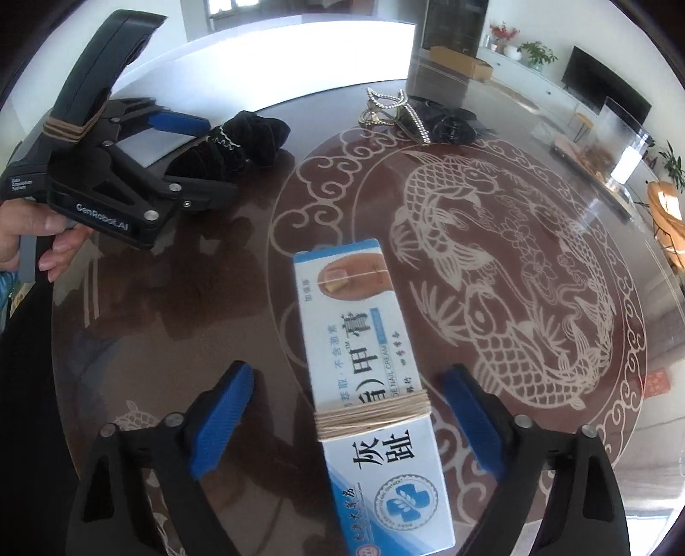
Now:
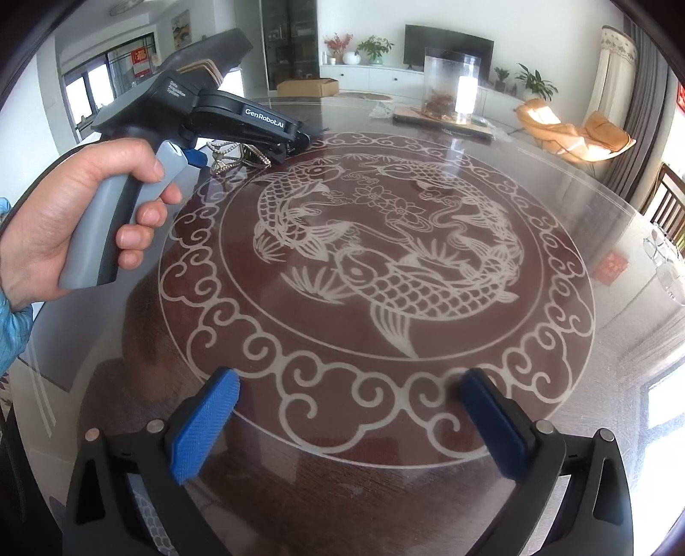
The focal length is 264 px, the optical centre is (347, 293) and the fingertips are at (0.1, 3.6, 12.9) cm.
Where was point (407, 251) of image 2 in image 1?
[528, 317]
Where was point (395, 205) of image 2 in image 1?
[535, 257]
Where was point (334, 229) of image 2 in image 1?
[475, 256]
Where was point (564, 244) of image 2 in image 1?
[639, 371]
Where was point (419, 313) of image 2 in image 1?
[511, 387]
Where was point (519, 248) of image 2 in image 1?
[608, 359]
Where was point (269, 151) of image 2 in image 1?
[433, 129]
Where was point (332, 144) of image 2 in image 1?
[492, 150]
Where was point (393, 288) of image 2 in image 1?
[502, 351]
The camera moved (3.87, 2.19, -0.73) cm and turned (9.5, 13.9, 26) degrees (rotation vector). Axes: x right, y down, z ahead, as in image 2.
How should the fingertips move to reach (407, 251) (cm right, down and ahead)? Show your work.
Match in image 1: (528, 317)
Lens distortion: too large to triangulate
Estimated depth: about 16.2 cm
Right of the camera: about 3.8 cm
Down from the camera: about -2.7 cm
From the fingertips = (right, down, depth) - fingertips = (3.8, -2.7, 16.2) - (0.1, 3.6, 12.9) = (3.7, -6.3, 3.3) cm
Is that point where the fingertips would close? no
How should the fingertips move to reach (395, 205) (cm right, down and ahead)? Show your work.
Match in image 1: (535, 257)
Lens distortion: too large to triangulate
Estimated depth: about 19.2 cm
Right of the camera: about 3.7 cm
Down from the camera: about -6.8 cm
From the fingertips = (right, down, depth) - fingertips = (3.7, -6.8, 19.2) - (0.1, 3.6, 12.9) = (3.6, -10.4, 6.3) cm
Is that point where the fingertips would close? no
